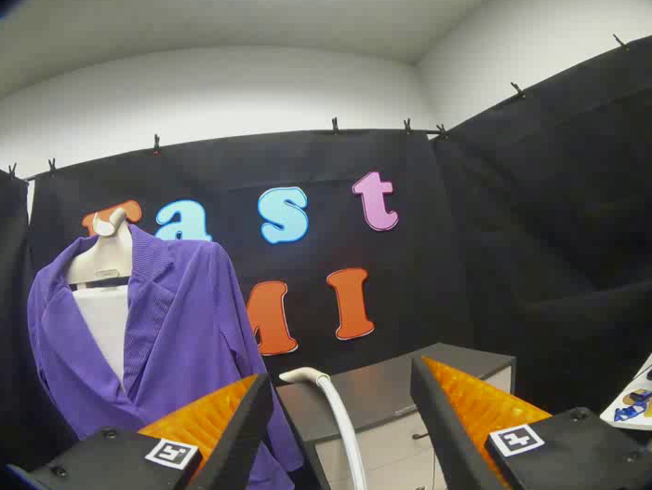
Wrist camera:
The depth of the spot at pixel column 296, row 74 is 5.5 feet.
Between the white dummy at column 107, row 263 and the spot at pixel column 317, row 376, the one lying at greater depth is the spot at pixel column 317, row 376.
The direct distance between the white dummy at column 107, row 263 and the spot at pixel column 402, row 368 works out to 2.5 feet.
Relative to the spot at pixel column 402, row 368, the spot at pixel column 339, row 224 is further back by 1.8 feet.
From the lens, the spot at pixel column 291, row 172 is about 4.3 feet away.
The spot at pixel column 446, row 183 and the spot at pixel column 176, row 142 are 4.6 feet apart.
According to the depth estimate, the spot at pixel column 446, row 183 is 5.0 feet from the camera.
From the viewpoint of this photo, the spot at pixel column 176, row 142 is 4.2 feet away.
